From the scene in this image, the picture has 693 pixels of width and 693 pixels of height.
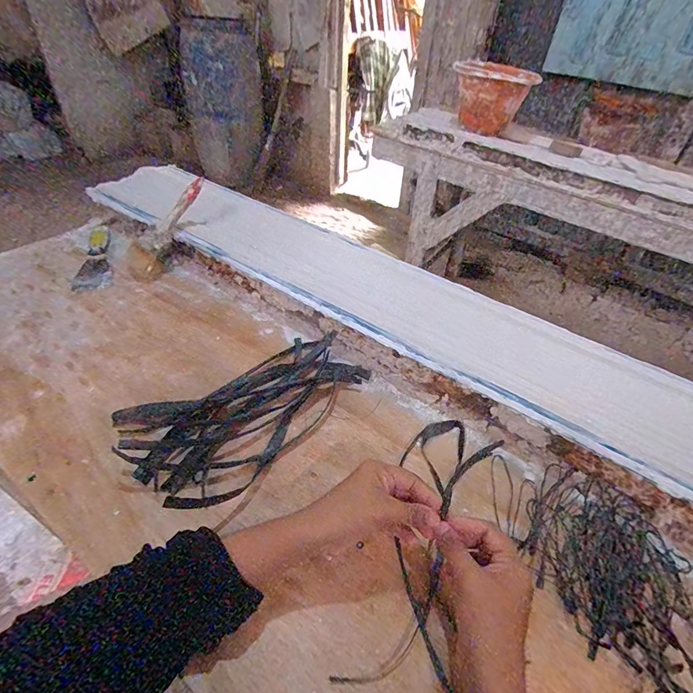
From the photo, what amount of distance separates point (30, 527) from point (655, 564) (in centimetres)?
139.3

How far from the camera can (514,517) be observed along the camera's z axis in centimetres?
41.9

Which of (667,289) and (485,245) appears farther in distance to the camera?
(485,245)

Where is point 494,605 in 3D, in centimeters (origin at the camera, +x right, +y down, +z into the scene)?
(11.7, 20.5, 30.4)

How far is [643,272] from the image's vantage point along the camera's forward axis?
6.329 ft

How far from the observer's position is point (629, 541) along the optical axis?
1.313 ft

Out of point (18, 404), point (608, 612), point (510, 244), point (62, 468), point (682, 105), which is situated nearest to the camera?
point (608, 612)

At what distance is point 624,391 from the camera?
491 millimetres

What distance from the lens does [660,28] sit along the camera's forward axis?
152.1 centimetres

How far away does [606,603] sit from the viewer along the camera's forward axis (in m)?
0.36

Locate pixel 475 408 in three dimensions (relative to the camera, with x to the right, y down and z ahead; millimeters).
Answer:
(171, 83, 514)

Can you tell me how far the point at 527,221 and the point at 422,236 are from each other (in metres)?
1.05

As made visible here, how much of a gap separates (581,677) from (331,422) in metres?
0.33

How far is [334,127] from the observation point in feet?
8.26

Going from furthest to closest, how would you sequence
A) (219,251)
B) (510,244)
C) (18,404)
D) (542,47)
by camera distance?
(510,244), (542,47), (219,251), (18,404)

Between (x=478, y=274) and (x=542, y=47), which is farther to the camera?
(x=478, y=274)

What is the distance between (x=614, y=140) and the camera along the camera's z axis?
4.241ft

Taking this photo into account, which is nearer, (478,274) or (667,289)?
(667,289)

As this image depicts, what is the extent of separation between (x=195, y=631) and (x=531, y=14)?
244.4 centimetres

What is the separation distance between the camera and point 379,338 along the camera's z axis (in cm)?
53.0

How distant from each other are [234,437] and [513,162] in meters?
1.19

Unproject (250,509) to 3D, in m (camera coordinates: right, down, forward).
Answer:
(-0.101, 0.172, 0.412)

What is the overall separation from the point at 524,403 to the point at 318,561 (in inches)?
11.41
